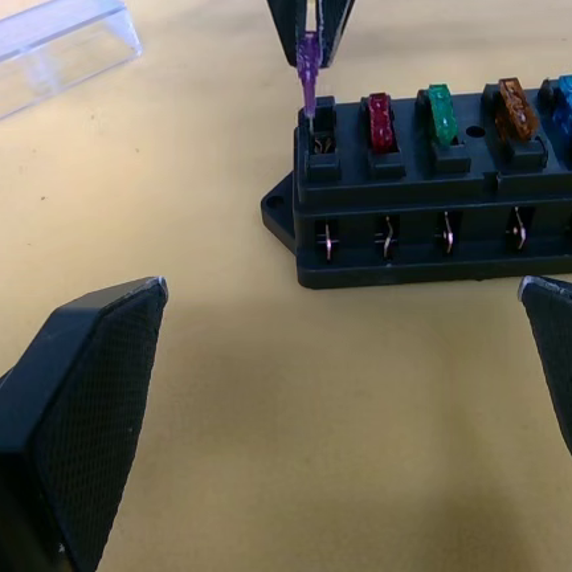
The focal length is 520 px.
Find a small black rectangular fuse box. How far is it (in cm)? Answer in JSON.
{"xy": [554, 178], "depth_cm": 12.2}
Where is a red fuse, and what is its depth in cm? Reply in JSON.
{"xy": [383, 144], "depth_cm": 12.7}
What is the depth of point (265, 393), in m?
0.120
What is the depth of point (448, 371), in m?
0.120
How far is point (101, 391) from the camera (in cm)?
7.1
